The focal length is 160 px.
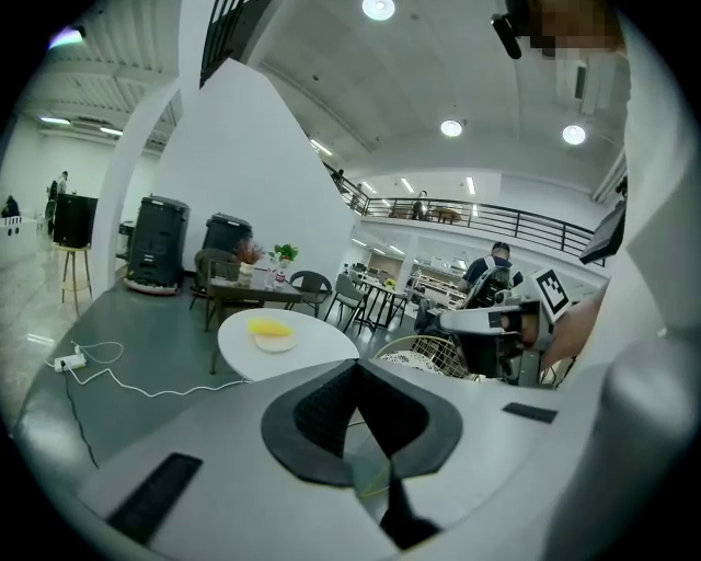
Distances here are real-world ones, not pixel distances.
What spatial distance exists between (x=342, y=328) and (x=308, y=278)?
886mm

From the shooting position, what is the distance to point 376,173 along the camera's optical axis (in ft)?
18.340

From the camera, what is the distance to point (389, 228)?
515.1 cm

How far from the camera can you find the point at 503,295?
0.205m

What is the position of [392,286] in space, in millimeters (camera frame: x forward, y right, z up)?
(2662, 640, -119)

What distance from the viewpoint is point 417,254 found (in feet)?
16.796

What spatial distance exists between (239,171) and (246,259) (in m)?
2.046

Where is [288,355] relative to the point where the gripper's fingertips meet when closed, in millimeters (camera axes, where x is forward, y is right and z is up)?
(346, -204, -178)

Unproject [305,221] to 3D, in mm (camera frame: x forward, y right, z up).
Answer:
(3093, -955, 1133)

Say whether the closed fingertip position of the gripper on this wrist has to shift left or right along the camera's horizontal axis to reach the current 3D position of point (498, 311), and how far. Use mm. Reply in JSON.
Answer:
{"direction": "right", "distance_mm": 166}

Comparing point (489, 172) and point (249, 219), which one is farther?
point (489, 172)

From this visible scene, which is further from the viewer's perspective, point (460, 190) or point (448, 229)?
point (460, 190)

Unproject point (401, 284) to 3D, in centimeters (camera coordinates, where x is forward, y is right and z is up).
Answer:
(474.9, 140.5, -14.9)

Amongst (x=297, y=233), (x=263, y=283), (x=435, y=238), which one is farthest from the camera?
(x=435, y=238)

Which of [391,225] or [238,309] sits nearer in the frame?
[238,309]

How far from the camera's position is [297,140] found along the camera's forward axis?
96.81 inches

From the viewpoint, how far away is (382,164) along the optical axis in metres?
5.368

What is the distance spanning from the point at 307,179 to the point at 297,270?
1814mm

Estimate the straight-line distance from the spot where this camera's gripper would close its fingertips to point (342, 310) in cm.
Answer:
276.2

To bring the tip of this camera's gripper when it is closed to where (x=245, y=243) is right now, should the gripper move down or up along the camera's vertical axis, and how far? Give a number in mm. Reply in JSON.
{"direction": "up", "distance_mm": 320}

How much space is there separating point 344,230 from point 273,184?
6.175ft

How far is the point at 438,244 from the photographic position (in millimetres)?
4498

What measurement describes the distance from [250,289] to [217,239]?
1.389 metres

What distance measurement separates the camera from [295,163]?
8.502 ft

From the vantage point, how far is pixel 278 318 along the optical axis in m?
0.677

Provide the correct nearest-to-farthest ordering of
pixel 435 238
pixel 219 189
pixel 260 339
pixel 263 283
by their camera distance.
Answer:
pixel 260 339, pixel 263 283, pixel 219 189, pixel 435 238

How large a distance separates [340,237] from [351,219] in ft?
1.783
